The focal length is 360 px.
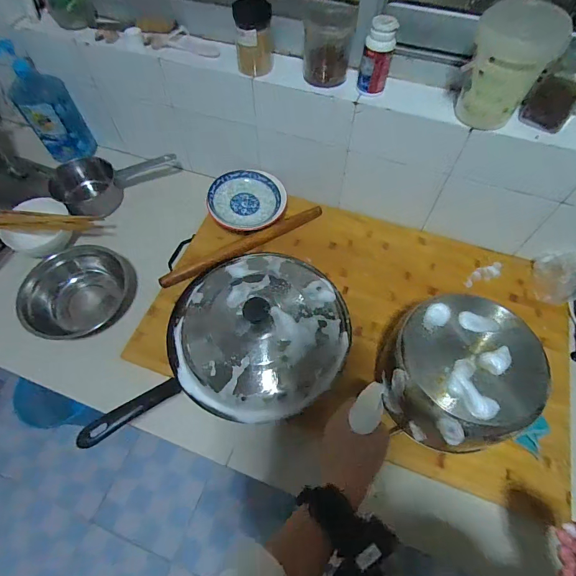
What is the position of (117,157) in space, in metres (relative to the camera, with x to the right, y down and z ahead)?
(-0.474, -0.365, 1.003)

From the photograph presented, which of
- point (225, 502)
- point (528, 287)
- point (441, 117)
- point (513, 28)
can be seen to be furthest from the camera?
point (225, 502)

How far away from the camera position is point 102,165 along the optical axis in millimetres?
846

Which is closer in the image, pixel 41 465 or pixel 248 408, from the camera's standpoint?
pixel 248 408

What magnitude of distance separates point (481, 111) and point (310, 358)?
0.48 meters

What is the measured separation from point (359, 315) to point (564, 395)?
0.39m

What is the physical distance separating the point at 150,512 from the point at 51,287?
86.9 cm

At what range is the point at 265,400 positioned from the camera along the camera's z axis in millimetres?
539

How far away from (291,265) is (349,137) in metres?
0.28

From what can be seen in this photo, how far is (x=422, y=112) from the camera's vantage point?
62.1 centimetres

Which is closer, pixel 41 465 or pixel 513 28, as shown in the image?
pixel 513 28

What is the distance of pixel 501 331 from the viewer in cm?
53.4

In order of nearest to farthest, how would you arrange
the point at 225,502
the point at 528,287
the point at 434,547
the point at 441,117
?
the point at 434,547
the point at 441,117
the point at 528,287
the point at 225,502

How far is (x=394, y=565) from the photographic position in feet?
1.62

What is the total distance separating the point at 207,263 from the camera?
0.75 metres

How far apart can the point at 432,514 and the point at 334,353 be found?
0.29 meters

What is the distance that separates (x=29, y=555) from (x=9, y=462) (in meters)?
0.29

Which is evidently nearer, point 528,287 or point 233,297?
point 233,297

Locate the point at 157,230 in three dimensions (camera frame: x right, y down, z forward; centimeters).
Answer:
(-34.8, -15.3, 95.5)

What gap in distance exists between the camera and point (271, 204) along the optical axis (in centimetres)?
81.6

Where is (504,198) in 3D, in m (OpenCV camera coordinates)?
(0.425, -0.177, 0.708)

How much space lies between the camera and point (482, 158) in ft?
2.12

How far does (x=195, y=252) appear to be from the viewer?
2.511 feet
